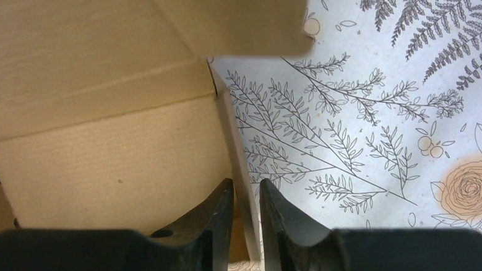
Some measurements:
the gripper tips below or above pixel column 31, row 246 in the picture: Above.
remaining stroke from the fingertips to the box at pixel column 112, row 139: 3.9 centimeters.
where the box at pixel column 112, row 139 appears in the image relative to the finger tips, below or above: Above.
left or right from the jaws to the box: Left.
